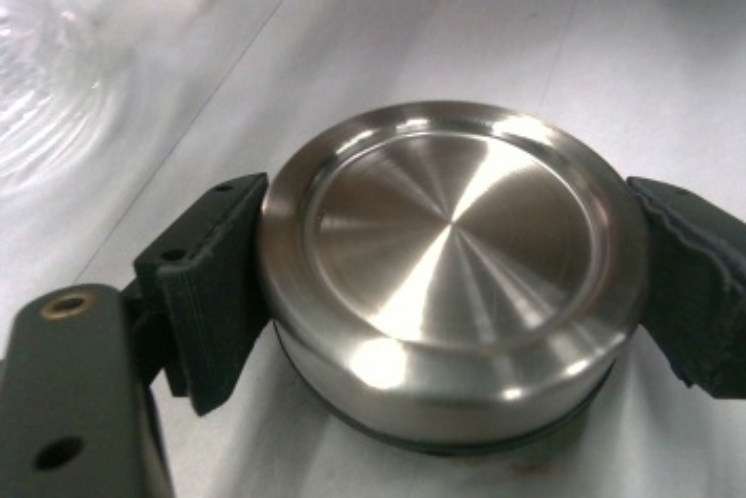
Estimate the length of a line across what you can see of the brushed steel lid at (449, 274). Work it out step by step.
True span ≈ 6.7 cm
Opposite edges: (263, 274), (646, 274)
Span in pixels = 646 - 263 = 383 px
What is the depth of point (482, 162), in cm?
9.3
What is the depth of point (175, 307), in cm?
7.1
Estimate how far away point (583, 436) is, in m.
0.092
